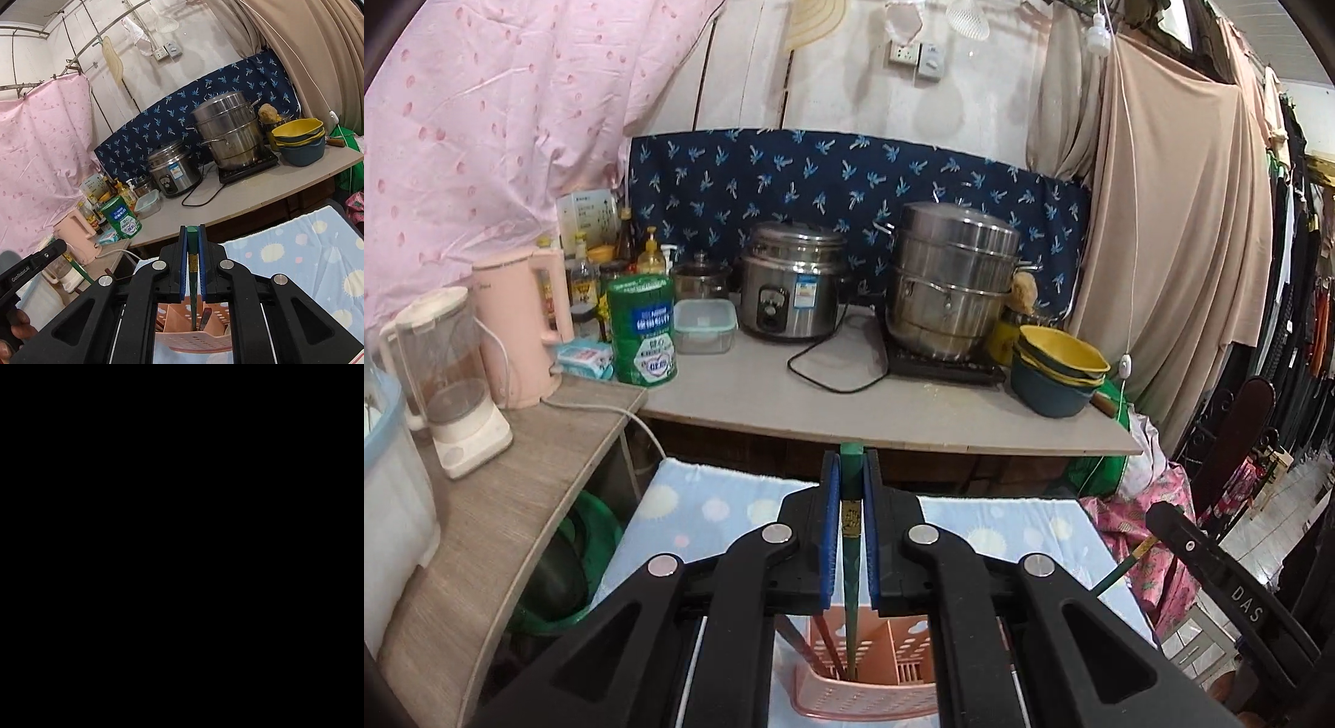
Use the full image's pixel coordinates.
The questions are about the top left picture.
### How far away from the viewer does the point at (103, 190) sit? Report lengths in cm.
The depth is 119.9 centimeters.

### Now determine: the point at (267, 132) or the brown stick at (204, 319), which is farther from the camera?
It's the point at (267, 132).

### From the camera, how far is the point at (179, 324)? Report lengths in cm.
Roughly 22.8 centimeters from the viewpoint.

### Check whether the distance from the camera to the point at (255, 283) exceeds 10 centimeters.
No.

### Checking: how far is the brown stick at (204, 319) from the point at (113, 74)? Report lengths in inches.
Best guess: 48.7 inches.

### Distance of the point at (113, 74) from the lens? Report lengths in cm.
It's about 91.0 centimeters away.

